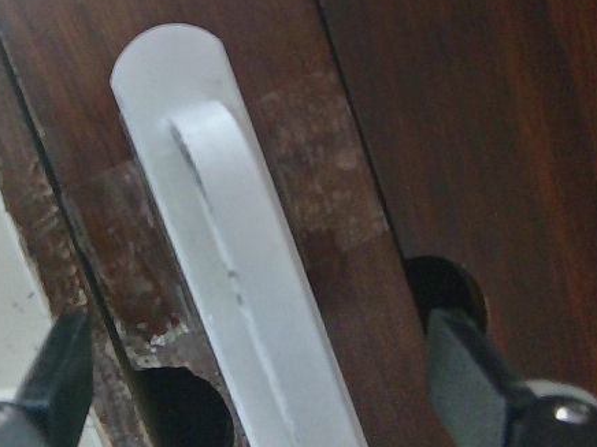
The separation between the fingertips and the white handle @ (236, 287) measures 26 millimeters.
